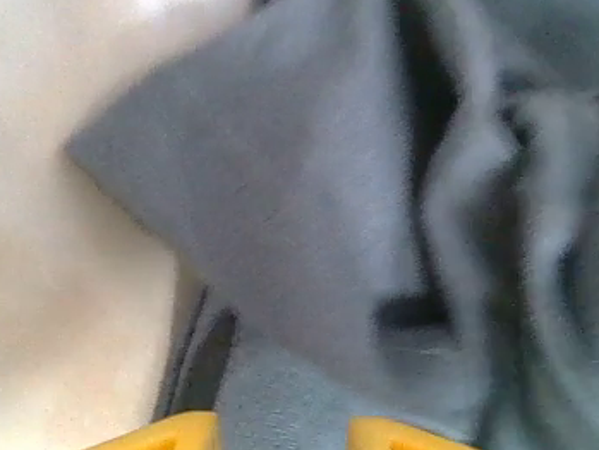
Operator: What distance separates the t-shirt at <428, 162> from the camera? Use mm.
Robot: 118
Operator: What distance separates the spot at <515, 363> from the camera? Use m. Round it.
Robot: 0.11
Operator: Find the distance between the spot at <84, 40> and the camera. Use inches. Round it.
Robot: 4
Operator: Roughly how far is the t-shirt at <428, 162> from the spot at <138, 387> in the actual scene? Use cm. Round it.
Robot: 6
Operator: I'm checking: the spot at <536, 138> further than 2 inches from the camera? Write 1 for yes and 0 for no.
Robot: 1
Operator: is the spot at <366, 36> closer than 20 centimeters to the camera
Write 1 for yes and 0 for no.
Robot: 1
